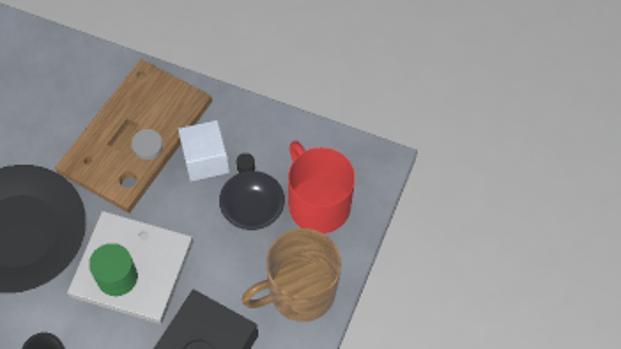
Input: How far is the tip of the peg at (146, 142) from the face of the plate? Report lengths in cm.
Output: Roughly 1 cm
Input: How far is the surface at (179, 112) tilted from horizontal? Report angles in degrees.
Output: Roughly 0°
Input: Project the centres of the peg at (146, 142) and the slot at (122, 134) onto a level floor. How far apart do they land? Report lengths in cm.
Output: Roughly 4 cm
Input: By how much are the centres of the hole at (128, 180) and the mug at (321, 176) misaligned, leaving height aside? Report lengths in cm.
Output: Roughly 24 cm
